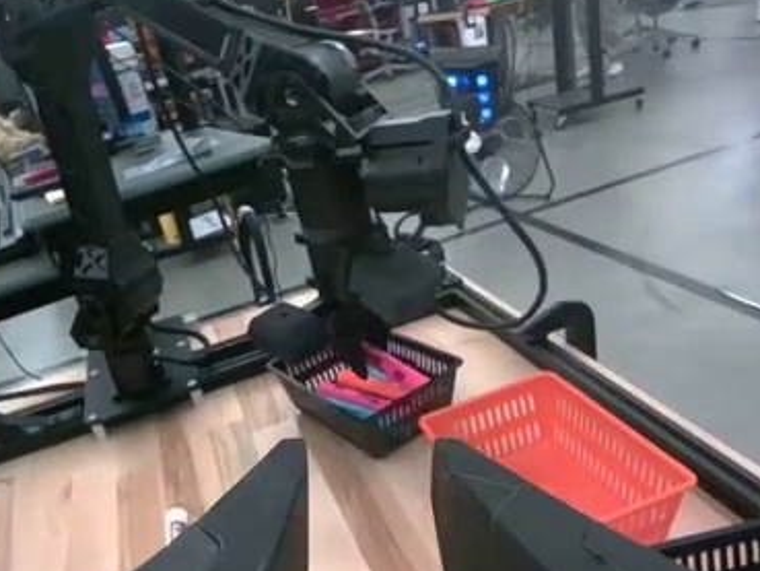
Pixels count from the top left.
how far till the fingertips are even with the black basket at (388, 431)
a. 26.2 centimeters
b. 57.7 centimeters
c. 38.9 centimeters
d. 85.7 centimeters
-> c
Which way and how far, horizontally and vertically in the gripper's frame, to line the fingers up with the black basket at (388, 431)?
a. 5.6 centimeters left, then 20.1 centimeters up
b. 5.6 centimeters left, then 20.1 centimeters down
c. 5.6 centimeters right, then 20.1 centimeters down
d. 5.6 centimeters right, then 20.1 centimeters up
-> c
